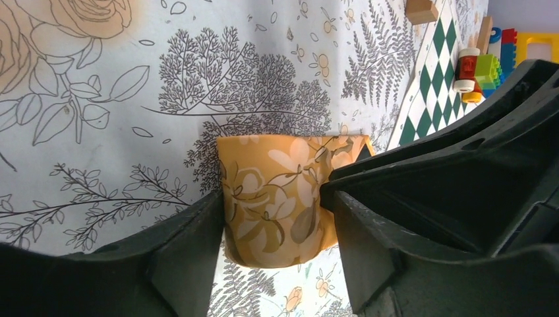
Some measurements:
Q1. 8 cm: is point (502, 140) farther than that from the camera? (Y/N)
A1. Y.

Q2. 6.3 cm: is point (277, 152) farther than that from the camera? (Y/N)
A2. Y.

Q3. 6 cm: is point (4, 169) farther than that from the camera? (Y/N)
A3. Y.

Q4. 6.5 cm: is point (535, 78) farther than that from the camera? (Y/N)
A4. Y.

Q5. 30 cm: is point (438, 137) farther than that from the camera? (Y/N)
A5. N.

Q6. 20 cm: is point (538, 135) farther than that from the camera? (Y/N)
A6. N.

